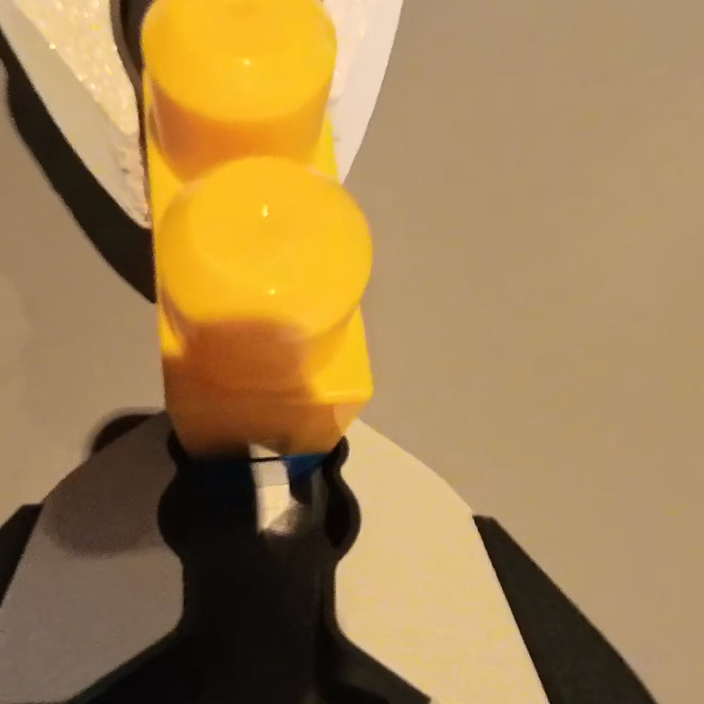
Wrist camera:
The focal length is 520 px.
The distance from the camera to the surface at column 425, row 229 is 18.9 cm.
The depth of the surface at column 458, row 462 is 15.9 cm.
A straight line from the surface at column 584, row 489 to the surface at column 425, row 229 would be 9.5 cm long.
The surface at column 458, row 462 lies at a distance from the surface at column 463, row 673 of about 9.8 cm.
